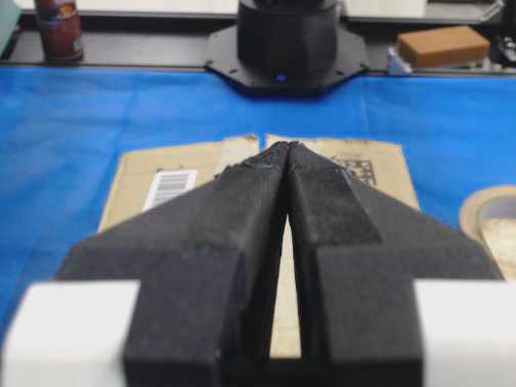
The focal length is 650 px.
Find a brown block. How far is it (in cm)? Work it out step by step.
Position in the image: (444, 46)
Endpoints: (399, 52), (488, 42)
Span in pixels = sqrt((488 - 399)**2 + (52 - 42)**2) = 90 px
Physical span ~ 11.2 cm
Distance from the camera = focal length * physical span / span in pixels = 650 * 11.2 / 90 = 80.9 cm
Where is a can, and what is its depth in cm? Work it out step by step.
Position in the image: (58, 14)
Endpoints: (37, 22), (79, 15)
Span in pixels = sqrt((79 - 37)**2 + (22 - 15)**2) = 43 px
Physical span ~ 5.1 cm
Distance from the camera = focal length * physical span / span in pixels = 650 * 5.1 / 43 = 77.1 cm
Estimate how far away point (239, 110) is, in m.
0.722
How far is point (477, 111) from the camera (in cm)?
72.8
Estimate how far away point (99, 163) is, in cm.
63.8
